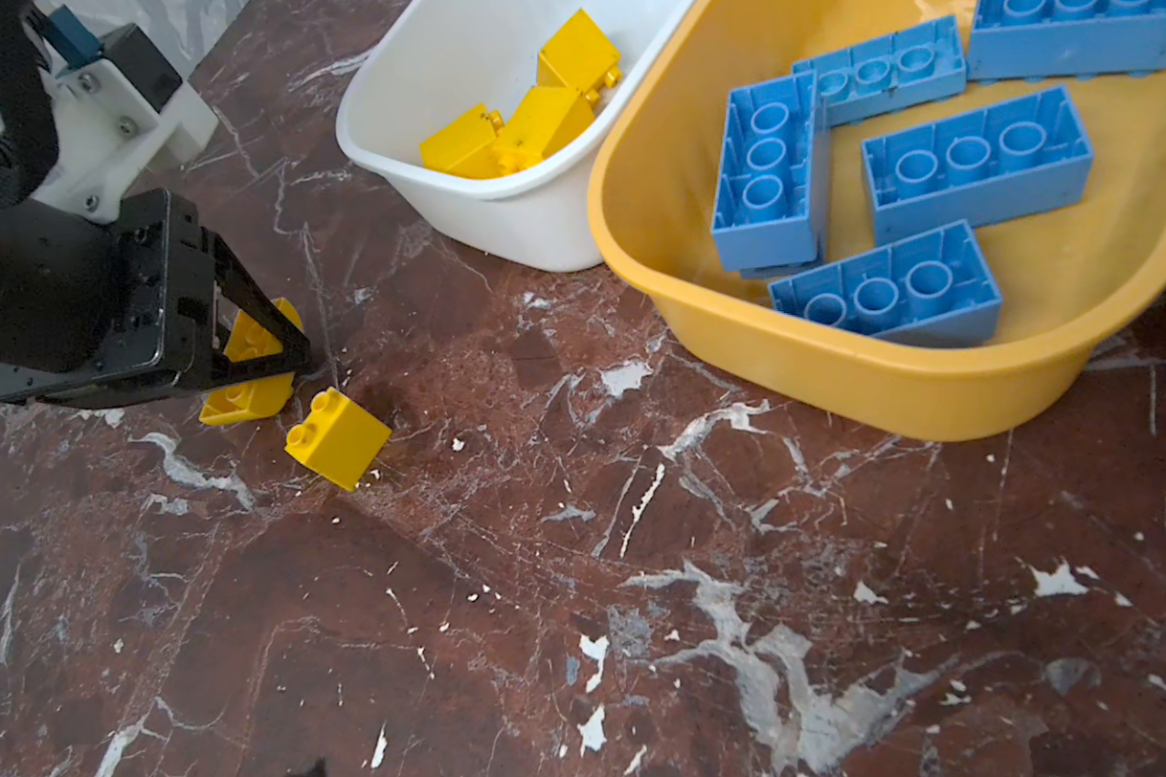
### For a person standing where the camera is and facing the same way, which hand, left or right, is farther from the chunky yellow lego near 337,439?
Right

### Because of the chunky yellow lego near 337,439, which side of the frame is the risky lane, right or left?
Left

